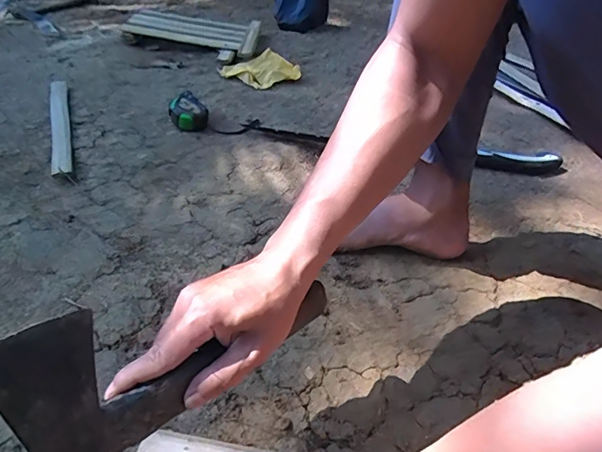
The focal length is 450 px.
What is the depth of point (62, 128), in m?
0.799
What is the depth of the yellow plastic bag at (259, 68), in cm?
107.1
